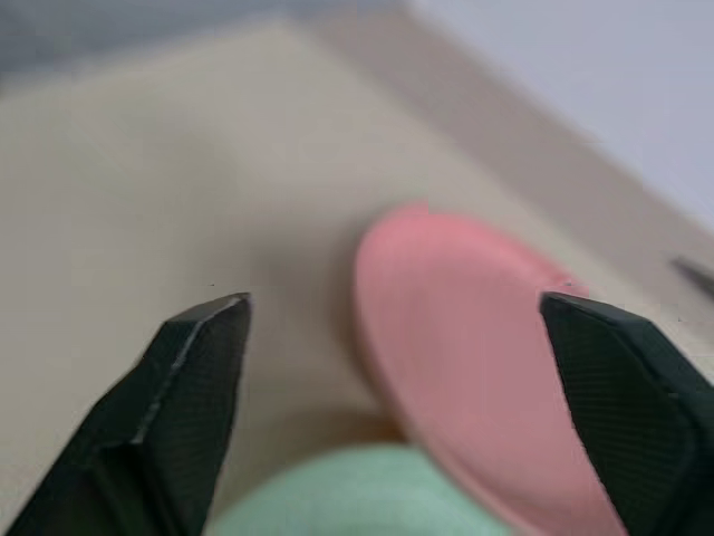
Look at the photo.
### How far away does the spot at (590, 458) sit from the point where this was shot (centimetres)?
8.2

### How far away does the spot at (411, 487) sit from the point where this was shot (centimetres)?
17.7

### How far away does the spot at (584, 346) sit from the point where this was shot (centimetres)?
8.4

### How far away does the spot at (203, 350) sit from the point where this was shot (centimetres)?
7.4

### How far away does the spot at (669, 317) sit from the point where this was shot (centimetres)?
34.2

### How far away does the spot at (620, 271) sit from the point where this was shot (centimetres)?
35.0

